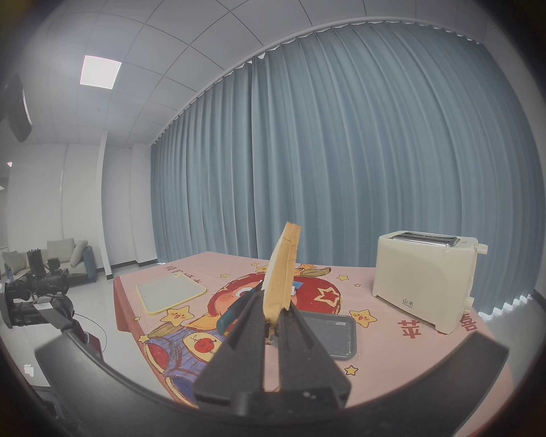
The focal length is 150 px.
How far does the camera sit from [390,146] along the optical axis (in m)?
0.77

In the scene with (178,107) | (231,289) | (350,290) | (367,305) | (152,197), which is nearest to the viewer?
(367,305)

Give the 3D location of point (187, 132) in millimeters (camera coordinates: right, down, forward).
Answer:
(-1305, -1320, 1880)

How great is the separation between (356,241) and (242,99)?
5.665 feet

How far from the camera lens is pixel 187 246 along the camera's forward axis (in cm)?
202.8

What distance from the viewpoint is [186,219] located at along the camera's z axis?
1975mm

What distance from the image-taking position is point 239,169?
1.37m

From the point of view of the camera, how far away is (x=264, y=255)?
128.8 cm

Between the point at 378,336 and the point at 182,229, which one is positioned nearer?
the point at 378,336

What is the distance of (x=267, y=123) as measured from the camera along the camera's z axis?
1215 mm

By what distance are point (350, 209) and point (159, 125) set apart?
354.8 cm

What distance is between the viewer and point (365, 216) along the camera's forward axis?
890 millimetres

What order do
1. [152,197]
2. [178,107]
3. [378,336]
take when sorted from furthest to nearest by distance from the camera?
[152,197]
[178,107]
[378,336]

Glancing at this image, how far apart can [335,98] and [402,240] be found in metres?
1.20

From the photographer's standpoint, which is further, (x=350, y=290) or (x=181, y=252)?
(x=181, y=252)

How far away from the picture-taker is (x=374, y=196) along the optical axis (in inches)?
33.88

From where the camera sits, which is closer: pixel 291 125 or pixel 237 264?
pixel 237 264

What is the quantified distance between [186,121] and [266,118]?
5.324 ft

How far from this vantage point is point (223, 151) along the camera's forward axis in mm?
1485

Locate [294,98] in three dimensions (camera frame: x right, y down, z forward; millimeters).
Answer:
(182, -1026, 1038)

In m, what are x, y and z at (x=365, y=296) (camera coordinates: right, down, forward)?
(0.240, 0.203, 0.317)

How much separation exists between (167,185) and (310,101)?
2.56 m

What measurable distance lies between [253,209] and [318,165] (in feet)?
2.19
